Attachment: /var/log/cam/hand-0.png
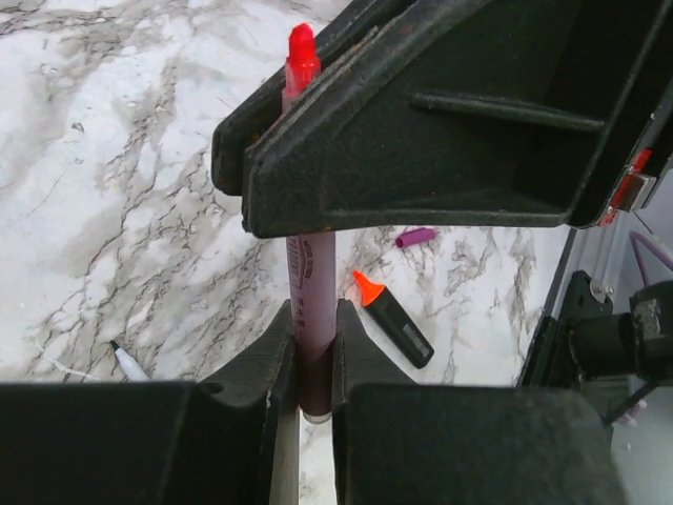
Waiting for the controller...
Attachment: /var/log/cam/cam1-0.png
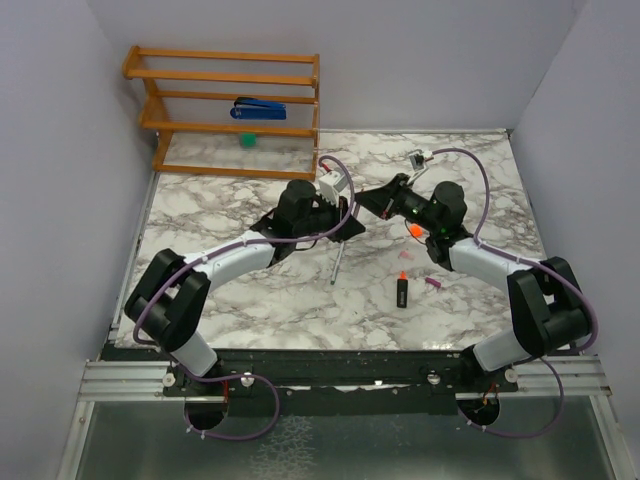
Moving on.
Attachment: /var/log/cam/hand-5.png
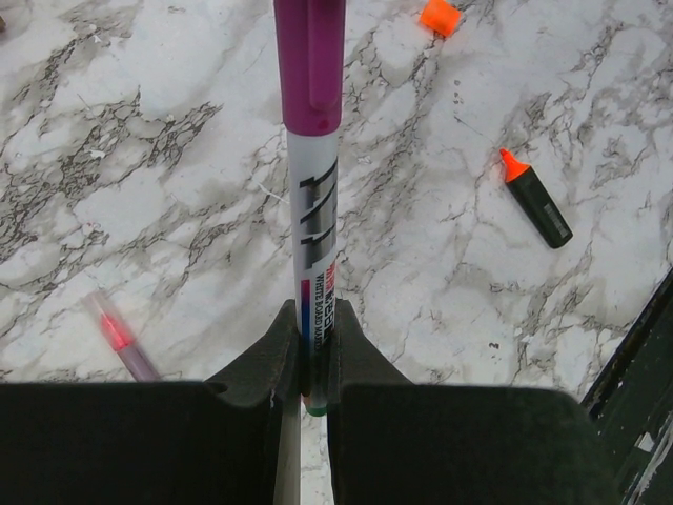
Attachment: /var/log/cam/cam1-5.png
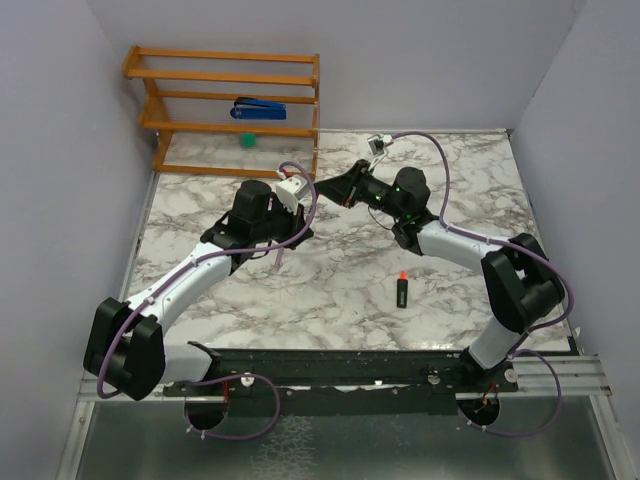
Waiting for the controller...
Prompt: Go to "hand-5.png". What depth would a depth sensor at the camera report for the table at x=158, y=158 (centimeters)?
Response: I'd say 28.9 centimetres.

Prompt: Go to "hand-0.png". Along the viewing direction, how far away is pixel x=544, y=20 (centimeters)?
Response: Roughly 8.2 centimetres.

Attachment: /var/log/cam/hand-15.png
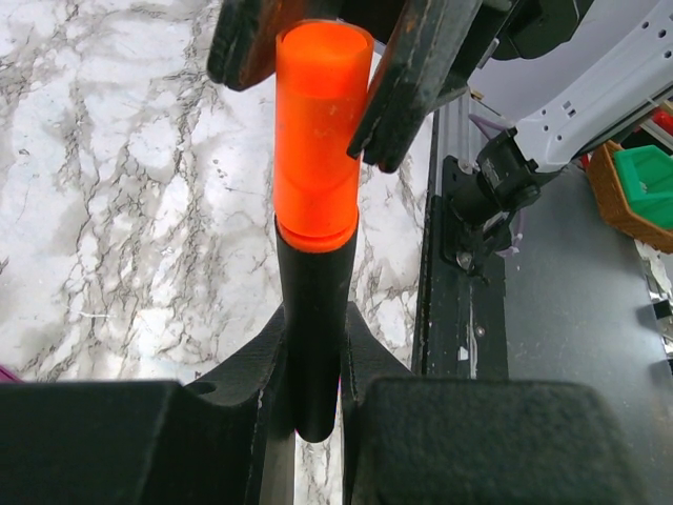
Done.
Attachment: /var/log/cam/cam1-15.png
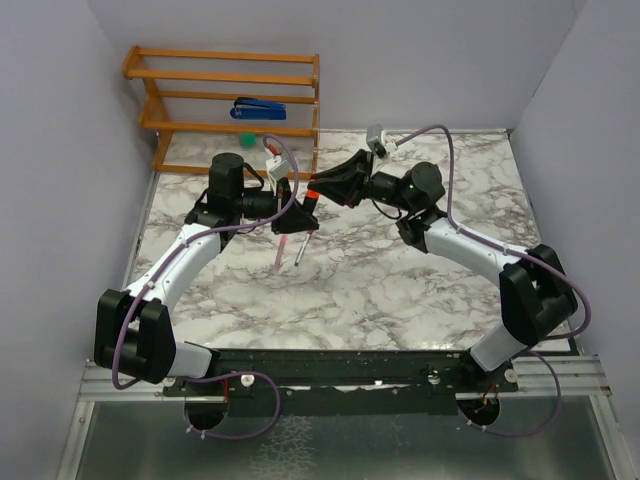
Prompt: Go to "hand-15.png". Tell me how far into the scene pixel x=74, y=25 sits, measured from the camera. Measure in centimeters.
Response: Pixel x=74, y=25 sits about 43.1 centimetres away.

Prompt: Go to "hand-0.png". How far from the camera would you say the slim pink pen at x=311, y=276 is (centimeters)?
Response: Roughly 9.4 centimetres.

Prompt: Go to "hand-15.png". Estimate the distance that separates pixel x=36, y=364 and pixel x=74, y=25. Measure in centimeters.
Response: Somewhere around 35.6 centimetres.

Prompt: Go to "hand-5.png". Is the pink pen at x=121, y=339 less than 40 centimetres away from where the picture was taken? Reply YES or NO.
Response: YES

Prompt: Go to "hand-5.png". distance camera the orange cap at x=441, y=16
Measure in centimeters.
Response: I'd say 35.6 centimetres.

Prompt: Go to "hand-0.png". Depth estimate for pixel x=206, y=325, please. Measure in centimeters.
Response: Maybe 27.8 centimetres.

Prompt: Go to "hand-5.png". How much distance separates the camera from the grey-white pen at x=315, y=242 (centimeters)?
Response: It's 9.4 centimetres away.

